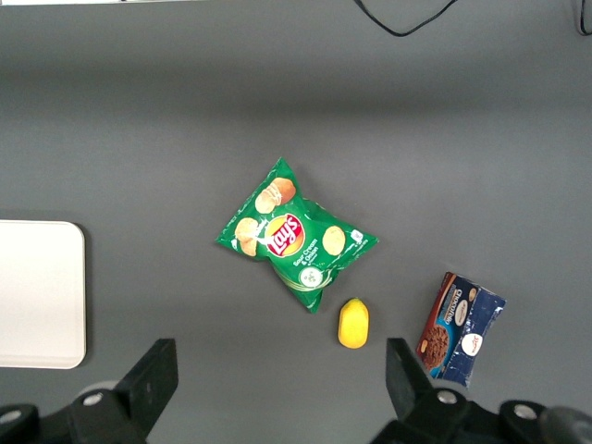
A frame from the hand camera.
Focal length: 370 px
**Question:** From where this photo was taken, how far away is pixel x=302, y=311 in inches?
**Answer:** 24.1 inches

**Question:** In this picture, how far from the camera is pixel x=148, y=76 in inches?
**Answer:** 22.5 inches

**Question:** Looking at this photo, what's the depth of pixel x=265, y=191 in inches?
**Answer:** 21.8 inches

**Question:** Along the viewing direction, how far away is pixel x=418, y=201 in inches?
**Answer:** 23.3 inches

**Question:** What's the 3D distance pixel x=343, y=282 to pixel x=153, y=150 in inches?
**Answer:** 14.7 inches

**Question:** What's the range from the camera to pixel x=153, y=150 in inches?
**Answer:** 22.8 inches

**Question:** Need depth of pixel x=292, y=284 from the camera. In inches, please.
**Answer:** 22.2 inches

